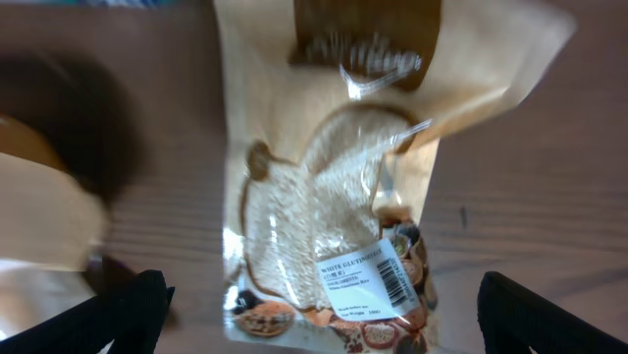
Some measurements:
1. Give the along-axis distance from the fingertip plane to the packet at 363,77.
About 9.5 centimetres
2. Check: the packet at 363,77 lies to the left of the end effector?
No
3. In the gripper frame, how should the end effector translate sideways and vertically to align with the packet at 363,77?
2.5 centimetres to the right and 4.7 centimetres up
